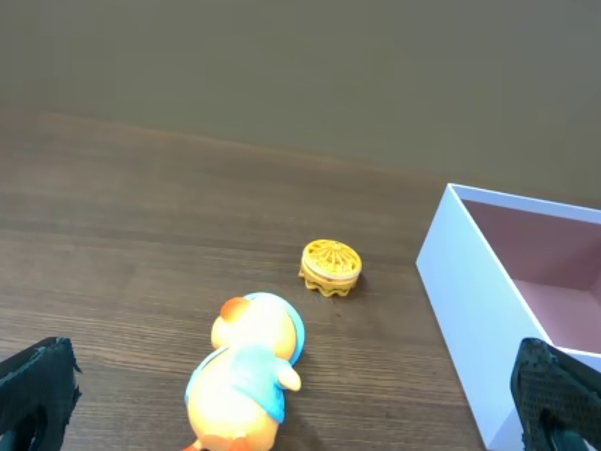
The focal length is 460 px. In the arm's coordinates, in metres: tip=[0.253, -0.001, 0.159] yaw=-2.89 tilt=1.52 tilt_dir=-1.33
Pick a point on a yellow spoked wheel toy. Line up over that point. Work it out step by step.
Yellow spoked wheel toy: at (331, 261)
Where the gripper would land: below the image
Offset right in the image: about 0.061 m
Offset up in the image: about 0.244 m
Image right, in the arm's axes = (cos(yaw), sin(yaw)) = (cos(-2.89), sin(-2.89)) = (-0.969, -0.249)
Image up, in the arm's axes = (-sin(yaw), cos(yaw)) = (0.249, -0.969)
Move = offset right * image right + offset up * image up = 0.061 * (-0.969, -0.249) + 0.244 * (0.249, -0.969) = (0.002, -0.252) m
New position = tip + move = (0.253, -0.001) + (0.002, -0.252) = (0.255, -0.253) m
Length of the move = sqrt(0.002^2 + (-0.252)^2) = 0.252 m
Already lined up (within 0.02 m)? 0.252 >= 0.02, so no
